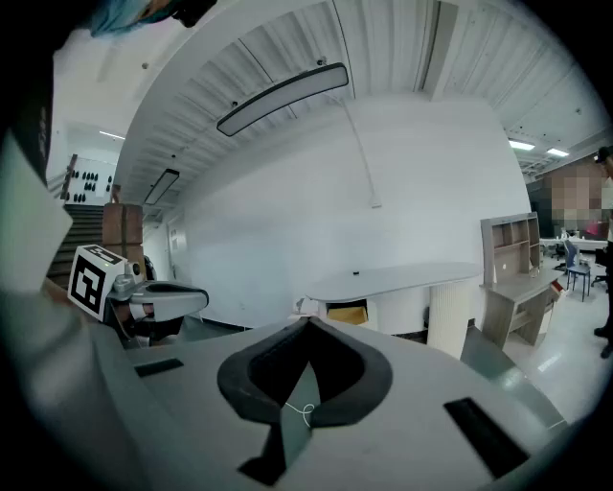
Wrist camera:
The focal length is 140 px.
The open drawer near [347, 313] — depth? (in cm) 83.8 cm
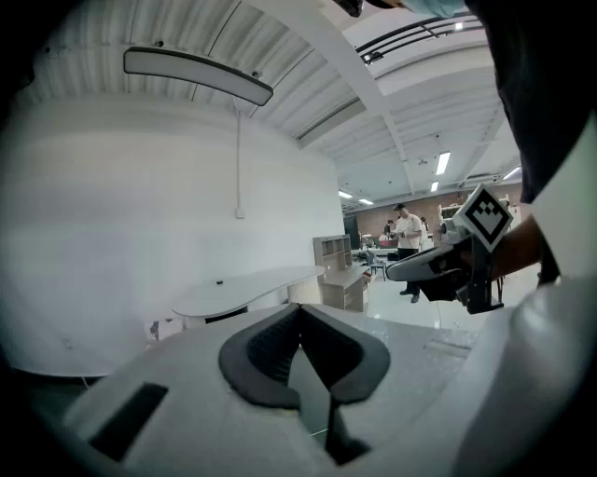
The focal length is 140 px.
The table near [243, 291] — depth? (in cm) 78.4 cm
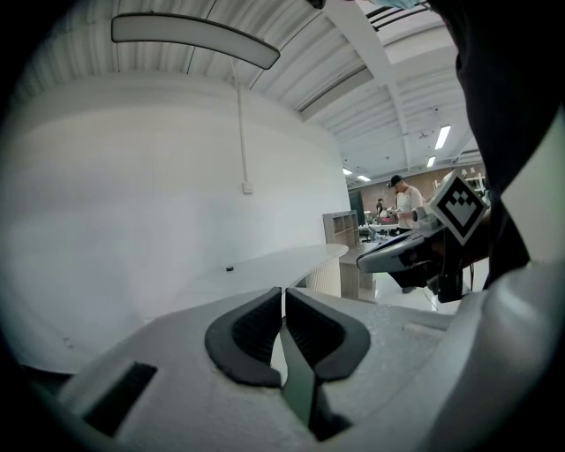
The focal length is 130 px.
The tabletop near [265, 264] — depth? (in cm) 86.4 cm
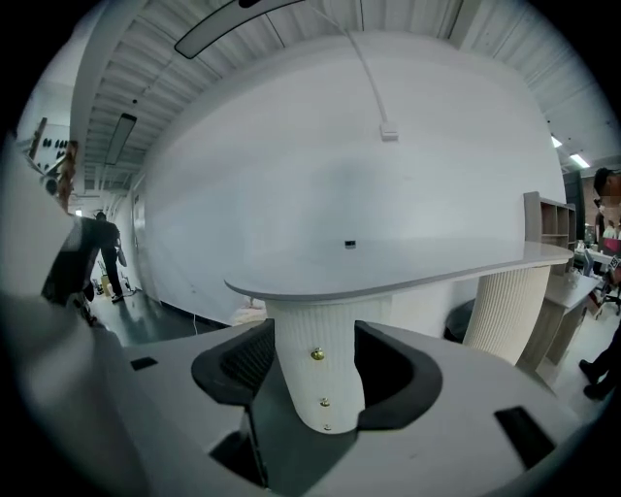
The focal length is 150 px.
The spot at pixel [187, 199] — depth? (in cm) 105.1 cm
